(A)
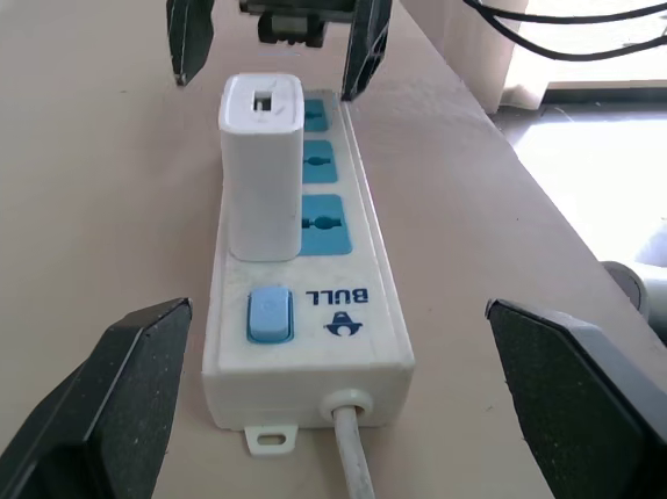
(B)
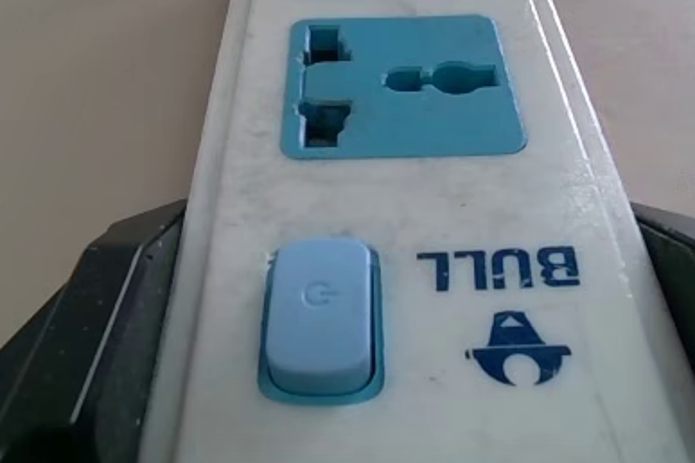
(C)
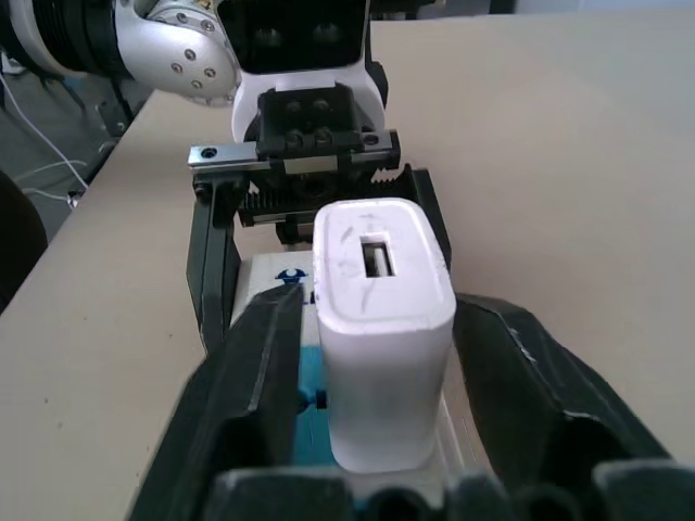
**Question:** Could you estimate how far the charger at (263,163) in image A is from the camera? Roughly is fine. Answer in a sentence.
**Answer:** That's 12 cm.

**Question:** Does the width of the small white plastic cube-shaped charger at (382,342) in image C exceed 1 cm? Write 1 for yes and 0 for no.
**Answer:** 1

